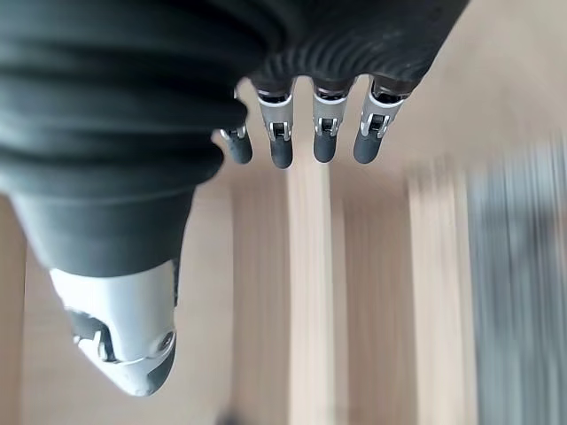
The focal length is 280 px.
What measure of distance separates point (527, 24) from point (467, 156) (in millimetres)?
286

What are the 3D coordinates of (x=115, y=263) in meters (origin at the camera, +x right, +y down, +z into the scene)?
(-0.036, 0.009, 0.066)

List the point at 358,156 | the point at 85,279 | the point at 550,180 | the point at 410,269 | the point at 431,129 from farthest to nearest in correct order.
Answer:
the point at 410,269
the point at 550,180
the point at 431,129
the point at 358,156
the point at 85,279

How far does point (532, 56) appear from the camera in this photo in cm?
25.7

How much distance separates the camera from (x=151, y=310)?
0.256 feet

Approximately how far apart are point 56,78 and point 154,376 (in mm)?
87

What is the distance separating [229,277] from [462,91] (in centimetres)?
49.1

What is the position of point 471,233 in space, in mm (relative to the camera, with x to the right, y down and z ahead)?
(418, 17, 581)

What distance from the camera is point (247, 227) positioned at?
0.558 meters

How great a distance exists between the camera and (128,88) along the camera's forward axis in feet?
0.151

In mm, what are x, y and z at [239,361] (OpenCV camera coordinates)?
(-64, 284, 581)

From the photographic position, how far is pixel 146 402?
0.491 m

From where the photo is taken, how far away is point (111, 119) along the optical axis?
47 millimetres

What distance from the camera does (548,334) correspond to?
485 mm

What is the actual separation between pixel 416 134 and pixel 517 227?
328mm

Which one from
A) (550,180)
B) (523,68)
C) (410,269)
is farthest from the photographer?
(410,269)

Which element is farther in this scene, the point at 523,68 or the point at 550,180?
the point at 550,180

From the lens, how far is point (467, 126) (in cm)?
37.4

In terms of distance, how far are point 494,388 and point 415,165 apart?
18.62 inches

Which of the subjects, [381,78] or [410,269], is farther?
[410,269]

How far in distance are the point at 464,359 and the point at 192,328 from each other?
53.3cm

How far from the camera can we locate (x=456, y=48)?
24.4cm
